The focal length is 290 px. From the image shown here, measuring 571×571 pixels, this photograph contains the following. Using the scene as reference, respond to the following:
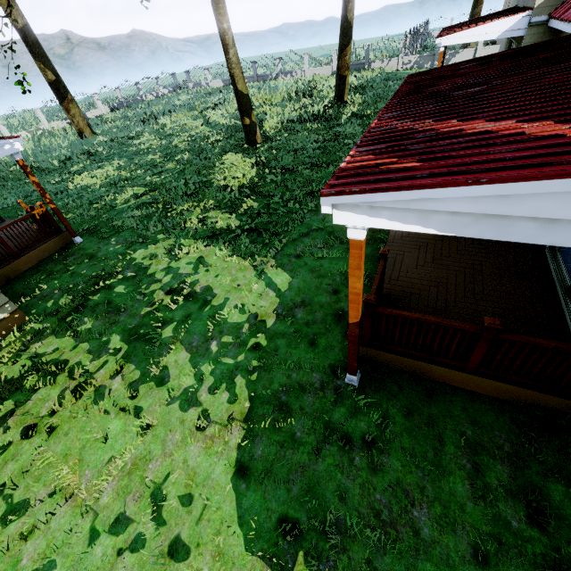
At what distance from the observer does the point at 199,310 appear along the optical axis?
6.30 metres

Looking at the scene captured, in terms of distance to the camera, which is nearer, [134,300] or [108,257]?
[134,300]

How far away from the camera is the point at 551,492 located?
10.7ft

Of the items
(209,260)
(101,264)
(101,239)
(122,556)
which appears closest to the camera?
(122,556)

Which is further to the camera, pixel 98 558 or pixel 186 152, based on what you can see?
pixel 186 152

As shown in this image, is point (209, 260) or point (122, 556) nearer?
point (122, 556)

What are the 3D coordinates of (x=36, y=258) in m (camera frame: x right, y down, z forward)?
(-7.75, -0.85, 8.88)

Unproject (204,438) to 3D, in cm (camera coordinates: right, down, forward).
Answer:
(-120, 227, 423)

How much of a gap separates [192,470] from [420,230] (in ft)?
13.6

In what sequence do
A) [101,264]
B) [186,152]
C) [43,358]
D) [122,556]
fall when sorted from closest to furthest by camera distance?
1. [122,556]
2. [43,358]
3. [101,264]
4. [186,152]

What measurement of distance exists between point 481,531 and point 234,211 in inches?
365

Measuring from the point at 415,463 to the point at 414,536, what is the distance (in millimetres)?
741

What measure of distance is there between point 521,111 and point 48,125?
115 feet

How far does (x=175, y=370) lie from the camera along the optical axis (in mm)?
5195

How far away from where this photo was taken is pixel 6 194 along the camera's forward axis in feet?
47.6

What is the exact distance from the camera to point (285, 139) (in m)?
15.2

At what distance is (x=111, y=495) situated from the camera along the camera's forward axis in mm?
3838

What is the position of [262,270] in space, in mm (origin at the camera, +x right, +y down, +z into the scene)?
(-561, -363, 7039)

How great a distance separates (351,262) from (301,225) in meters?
5.63

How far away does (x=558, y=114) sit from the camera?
248 centimetres

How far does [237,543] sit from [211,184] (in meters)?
11.5

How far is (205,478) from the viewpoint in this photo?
3.83 meters

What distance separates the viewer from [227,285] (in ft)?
22.3
